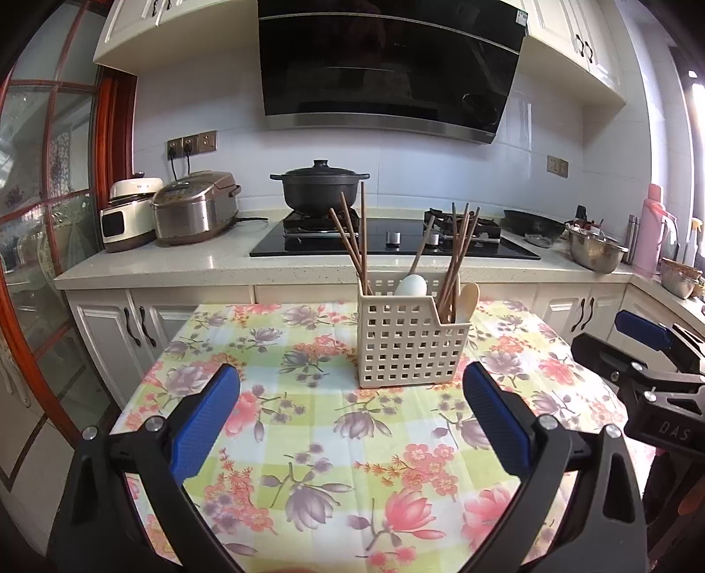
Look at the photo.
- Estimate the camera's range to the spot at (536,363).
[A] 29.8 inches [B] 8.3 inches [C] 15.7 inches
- C
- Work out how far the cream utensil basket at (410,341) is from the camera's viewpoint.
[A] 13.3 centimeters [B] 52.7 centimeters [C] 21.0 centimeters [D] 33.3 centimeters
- D
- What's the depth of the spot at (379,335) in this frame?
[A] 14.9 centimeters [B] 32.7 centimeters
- B
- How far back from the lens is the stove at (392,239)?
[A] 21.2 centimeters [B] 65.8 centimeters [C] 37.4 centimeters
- B
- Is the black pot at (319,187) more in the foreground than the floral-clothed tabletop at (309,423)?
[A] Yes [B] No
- B
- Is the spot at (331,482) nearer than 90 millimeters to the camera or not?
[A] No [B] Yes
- A
